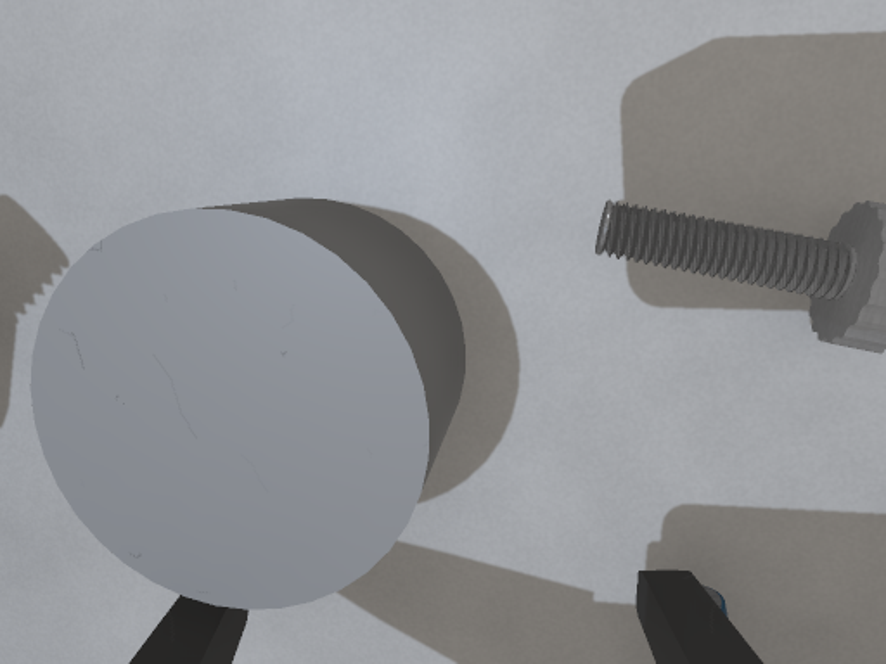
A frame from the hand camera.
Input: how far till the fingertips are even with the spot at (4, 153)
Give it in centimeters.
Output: about 3.0 cm
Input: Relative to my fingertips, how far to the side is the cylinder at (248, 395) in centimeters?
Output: left by 2.3 cm
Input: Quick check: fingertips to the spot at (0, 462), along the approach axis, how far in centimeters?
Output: about 2.9 cm
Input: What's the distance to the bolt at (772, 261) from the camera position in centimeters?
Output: about 8.8 cm
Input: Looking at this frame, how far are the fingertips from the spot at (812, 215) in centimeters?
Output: about 7.9 cm
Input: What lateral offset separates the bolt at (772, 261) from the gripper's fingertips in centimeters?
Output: right by 4.3 cm
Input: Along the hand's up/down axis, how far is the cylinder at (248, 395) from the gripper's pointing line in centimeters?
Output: up by 3.8 cm
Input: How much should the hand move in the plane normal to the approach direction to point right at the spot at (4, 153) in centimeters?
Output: left by 7.5 cm / up by 6.5 cm
